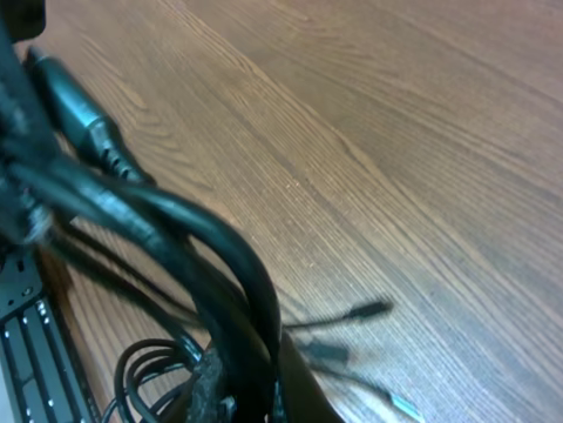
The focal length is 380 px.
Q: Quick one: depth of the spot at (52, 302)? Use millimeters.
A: 378
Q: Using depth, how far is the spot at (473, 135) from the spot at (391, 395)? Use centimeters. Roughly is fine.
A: 29
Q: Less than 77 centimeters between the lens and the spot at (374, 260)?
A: yes
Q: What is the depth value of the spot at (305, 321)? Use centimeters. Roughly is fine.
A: 35
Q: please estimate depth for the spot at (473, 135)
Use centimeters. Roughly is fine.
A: 44
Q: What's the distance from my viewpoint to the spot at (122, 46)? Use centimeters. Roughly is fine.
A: 62
